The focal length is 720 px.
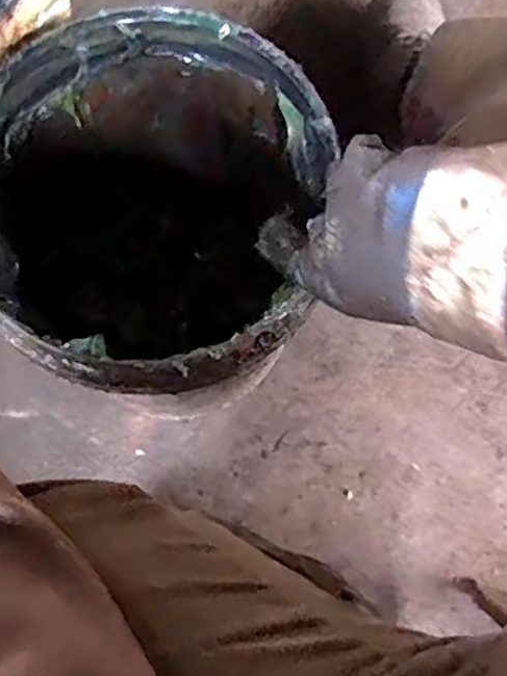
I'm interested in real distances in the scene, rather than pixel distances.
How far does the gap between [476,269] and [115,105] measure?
0.438 m

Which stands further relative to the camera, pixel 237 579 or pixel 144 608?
pixel 237 579

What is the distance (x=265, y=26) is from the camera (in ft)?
3.243

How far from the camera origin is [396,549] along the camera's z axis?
797 mm

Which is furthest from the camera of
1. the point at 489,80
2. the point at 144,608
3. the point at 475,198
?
the point at 489,80

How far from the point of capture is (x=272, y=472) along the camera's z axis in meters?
0.813

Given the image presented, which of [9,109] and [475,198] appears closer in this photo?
[475,198]

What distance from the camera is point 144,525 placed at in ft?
1.190

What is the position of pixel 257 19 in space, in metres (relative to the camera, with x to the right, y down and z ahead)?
(0.005, -0.437, 0.980)

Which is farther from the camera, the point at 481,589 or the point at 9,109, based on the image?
the point at 481,589

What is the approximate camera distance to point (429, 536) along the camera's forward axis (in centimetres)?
79.9

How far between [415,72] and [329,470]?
17.06 inches

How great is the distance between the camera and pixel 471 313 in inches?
14.48

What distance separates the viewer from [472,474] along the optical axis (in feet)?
2.707

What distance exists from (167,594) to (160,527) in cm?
3.7

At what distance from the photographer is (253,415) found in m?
0.825

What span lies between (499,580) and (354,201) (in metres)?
0.538

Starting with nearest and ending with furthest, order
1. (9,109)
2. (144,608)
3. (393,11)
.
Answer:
(144,608)
(9,109)
(393,11)

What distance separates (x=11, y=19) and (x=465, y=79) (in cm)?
40.9

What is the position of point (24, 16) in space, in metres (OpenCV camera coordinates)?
(-0.178, -0.251, 0.548)

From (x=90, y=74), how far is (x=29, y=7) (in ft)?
0.268

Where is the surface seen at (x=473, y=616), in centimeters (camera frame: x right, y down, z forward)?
(22.9, 29.1, 77.4)

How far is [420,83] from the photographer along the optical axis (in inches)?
28.70
